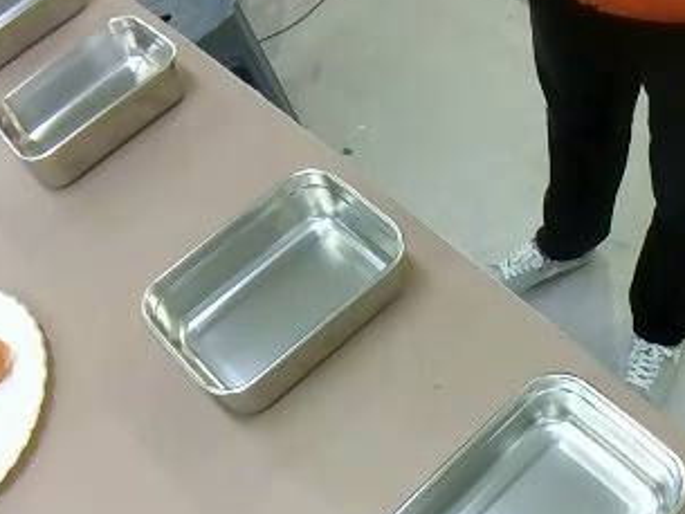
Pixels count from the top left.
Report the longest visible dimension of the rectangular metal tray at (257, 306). ~19.1 centimetres
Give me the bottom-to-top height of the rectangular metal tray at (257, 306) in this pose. ~5.2 centimetres
